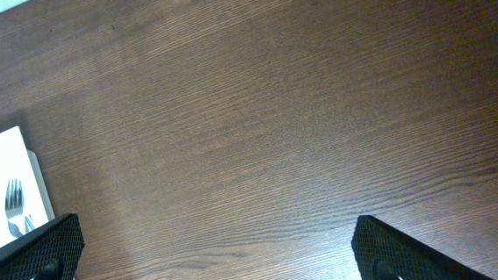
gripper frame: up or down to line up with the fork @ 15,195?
down
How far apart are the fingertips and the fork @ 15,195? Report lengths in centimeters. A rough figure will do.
37 centimeters
